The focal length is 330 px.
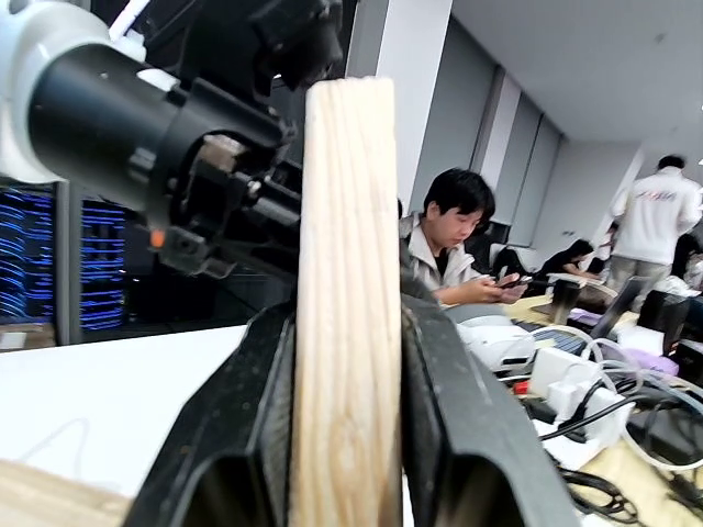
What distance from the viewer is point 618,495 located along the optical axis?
348 mm

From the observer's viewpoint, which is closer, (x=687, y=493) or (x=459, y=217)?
(x=687, y=493)

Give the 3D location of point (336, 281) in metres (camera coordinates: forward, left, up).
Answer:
(0.075, 0.003, 0.000)

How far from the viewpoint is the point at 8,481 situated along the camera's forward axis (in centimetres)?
24.3

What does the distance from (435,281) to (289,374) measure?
1090 millimetres

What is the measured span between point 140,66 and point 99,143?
0.120 ft

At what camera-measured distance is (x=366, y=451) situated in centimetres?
6.4

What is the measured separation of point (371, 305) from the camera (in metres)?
0.07

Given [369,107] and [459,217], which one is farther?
[459,217]

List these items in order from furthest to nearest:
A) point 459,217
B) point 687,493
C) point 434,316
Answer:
point 459,217
point 687,493
point 434,316

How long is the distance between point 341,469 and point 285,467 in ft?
0.04

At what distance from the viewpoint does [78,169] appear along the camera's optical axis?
129 mm

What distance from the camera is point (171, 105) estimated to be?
12.5 centimetres

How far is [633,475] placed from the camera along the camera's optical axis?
0.41m

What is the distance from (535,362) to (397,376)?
1.825 ft

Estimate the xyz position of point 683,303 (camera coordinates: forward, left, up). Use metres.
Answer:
(0.817, -0.824, -0.051)

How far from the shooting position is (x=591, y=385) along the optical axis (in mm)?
447

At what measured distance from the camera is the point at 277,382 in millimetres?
59

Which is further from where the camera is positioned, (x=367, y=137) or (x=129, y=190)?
(x=129, y=190)

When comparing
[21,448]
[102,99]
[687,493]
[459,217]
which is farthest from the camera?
[459,217]

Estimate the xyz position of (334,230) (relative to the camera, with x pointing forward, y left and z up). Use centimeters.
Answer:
(8.0, 0.4, 1.3)

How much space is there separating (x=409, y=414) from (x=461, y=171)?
1.13 meters

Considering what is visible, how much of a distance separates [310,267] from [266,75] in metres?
0.10
